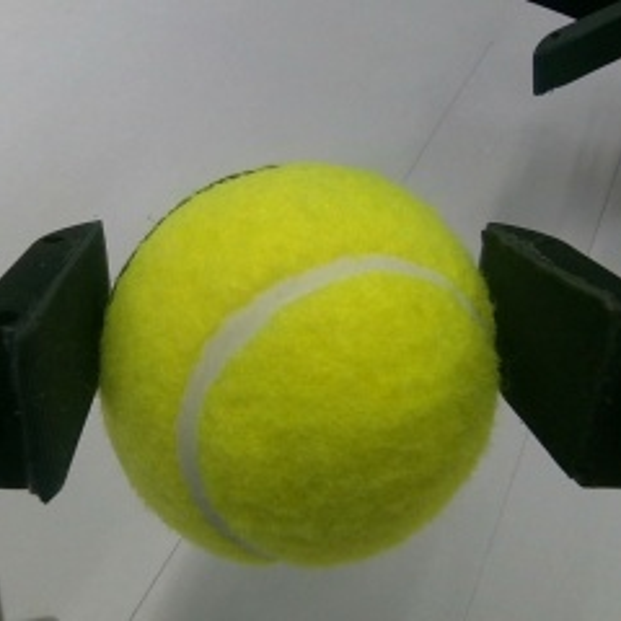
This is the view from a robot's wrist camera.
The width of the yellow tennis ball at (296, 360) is 0.064m.
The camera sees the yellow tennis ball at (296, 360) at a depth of 0.077m.
